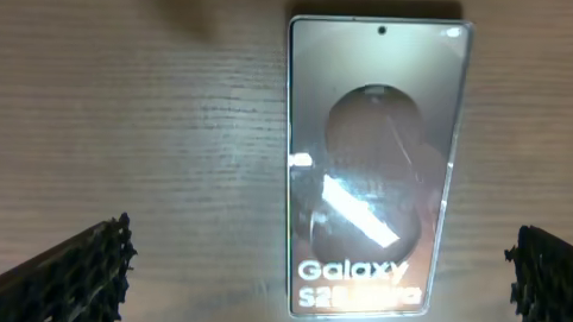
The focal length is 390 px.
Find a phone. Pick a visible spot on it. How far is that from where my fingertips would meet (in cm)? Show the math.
Where the fingertips would meet: pixel (326, 247), depth ~ 9.5 cm
Phone: pixel (376, 68), depth ~ 16.5 cm
Ahead = object depth - fingertip depth = 16.5 - 9.5 = 7.0 cm
Right of the fingertips ~ 2.1 cm
Down from the fingertips ~ -5.2 cm
Straight-line distance = sqrt(ahead**2 + right**2 + down**2) = sqrt(7.0**2 + 2.1**2 + (-5.2)**2) = 9.0 cm
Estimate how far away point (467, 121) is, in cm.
19.0
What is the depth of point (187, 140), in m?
0.177
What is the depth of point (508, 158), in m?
0.200
